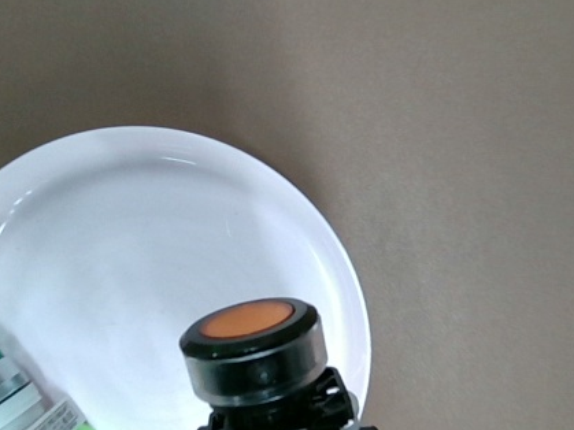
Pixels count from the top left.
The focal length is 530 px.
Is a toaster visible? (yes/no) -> no
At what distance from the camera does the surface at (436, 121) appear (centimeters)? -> 22.5
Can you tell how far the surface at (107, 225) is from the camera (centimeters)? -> 22.7
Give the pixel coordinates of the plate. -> (140, 260)
